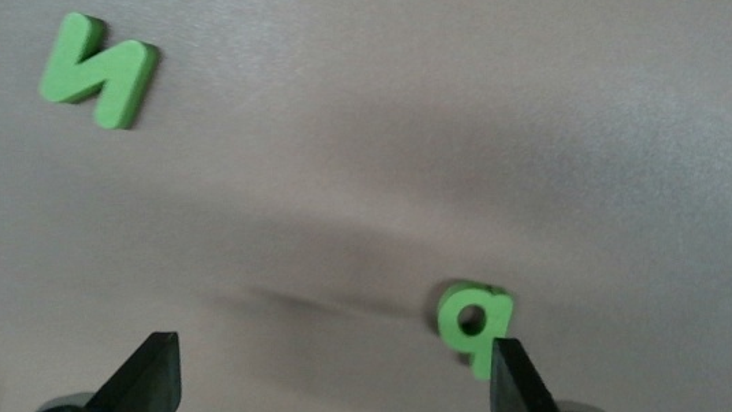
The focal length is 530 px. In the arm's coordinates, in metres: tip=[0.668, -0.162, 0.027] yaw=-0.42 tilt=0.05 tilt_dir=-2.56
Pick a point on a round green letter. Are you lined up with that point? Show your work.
Round green letter: at (474, 318)
Where the gripper would land: (343, 322)
Error right in the picture ≈ 0.047 m
Error up in the picture ≈ 0.002 m
Picture right, in the arm's axes = (cos(yaw), sin(yaw)) = (cos(-0.42), sin(-0.42)) = (0.913, -0.408)
Picture up, in the arm's axes = (-sin(yaw), cos(yaw)) = (0.408, 0.913)
Move = error right × picture right + error up × picture up = 0.047 × (0.913, -0.408) + 0.002 × (0.408, 0.913) = (0.044, -0.017) m
Target = tip + move = (0.668, -0.162) + (0.044, -0.017) = (0.712, -0.179) m
Length of the move = √(0.044² + (-0.017)²) = 0.047 m
Lined up (within 0.02 m)? 0.047 ≥ 0.02, so no
